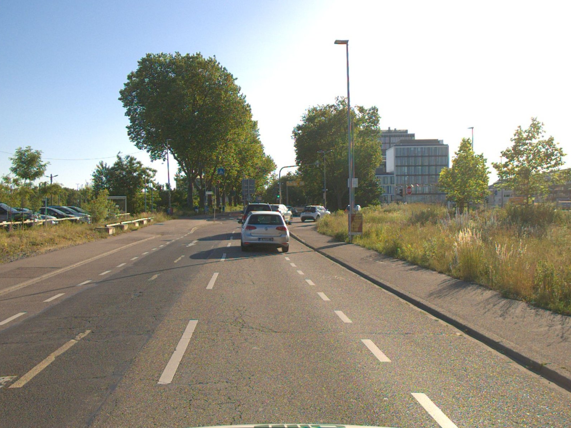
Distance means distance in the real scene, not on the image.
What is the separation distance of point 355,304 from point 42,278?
9.06 meters

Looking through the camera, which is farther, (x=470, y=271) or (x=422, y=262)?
(x=422, y=262)

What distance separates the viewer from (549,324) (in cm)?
793

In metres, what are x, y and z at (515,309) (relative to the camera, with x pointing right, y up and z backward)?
(3.57, -1.41, -9.07)

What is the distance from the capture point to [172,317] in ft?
27.3

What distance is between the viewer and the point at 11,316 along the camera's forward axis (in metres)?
9.24

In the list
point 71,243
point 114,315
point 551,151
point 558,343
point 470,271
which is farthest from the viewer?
point 551,151

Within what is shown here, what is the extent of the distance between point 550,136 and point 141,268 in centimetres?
2249

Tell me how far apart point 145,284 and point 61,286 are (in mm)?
2056

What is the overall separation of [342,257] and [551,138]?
16.5 m

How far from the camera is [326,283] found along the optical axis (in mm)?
12734

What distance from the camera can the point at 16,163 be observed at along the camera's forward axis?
1121 inches

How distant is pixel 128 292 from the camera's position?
1125 cm

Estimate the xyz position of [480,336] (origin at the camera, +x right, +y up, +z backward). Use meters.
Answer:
(2.50, -1.51, -7.50)

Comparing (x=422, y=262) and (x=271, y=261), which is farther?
(x=271, y=261)

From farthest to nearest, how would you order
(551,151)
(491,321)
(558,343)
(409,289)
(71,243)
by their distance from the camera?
(551,151), (71,243), (409,289), (491,321), (558,343)

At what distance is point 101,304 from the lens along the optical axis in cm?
1006

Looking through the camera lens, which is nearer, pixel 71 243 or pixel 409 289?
pixel 409 289

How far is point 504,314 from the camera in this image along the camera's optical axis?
8776mm

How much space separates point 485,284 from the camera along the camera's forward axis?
1160 cm

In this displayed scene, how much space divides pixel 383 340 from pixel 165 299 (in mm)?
4632

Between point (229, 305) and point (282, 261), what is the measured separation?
332 inches

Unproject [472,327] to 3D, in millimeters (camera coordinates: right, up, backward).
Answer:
(2508, -1450, -7813)
